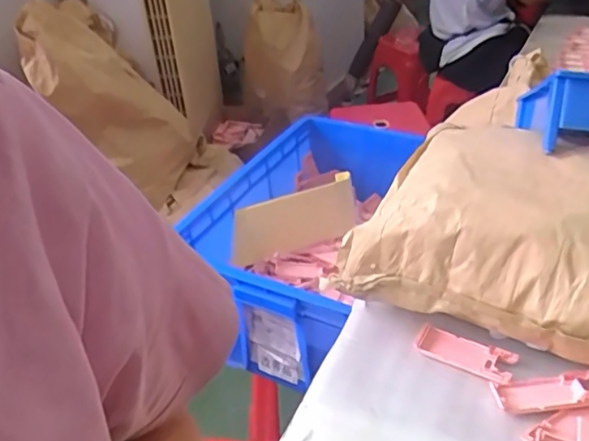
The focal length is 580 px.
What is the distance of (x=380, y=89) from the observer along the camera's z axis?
98.92 inches

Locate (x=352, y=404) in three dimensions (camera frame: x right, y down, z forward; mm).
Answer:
(59, 188, 591)

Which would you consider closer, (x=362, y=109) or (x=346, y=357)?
(x=346, y=357)

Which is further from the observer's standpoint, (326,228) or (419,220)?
(326,228)

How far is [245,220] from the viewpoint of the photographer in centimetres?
117.3

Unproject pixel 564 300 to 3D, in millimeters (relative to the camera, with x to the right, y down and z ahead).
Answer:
(259, 77, 555)

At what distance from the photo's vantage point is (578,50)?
4.399 ft

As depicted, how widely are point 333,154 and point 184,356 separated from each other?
39.47 inches

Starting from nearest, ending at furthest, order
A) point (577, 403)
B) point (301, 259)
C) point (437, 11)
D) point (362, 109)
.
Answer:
point (577, 403) → point (301, 259) → point (437, 11) → point (362, 109)

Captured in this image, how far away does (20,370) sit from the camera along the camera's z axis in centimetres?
20.2

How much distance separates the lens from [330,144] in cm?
127.3

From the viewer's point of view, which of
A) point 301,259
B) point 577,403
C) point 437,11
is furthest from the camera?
point 437,11

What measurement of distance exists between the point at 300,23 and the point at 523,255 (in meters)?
1.795

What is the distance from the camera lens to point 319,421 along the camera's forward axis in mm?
573

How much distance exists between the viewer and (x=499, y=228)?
0.586 m

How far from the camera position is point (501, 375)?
1.993 ft

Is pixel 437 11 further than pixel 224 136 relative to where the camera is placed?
No

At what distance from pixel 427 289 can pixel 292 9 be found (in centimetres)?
183.6

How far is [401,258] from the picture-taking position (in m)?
0.625

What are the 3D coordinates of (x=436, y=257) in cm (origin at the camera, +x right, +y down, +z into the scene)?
(14.9, 3.9, 60.7)

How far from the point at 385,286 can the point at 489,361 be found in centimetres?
13.5

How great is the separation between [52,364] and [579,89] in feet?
1.892

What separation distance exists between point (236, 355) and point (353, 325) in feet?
1.177
